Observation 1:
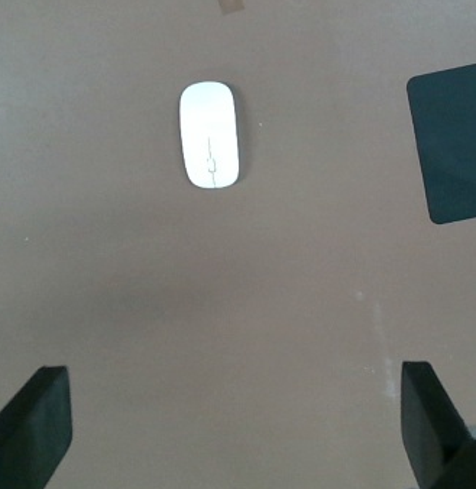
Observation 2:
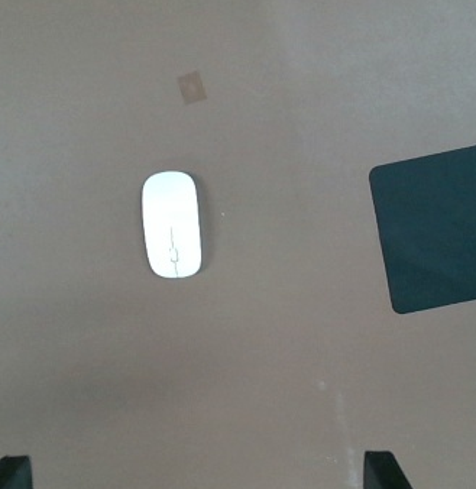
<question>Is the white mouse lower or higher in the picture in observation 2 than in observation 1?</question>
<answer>Lower.</answer>
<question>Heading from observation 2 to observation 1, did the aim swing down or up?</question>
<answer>Down.</answer>
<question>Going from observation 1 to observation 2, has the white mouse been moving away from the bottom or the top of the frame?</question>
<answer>The top.</answer>
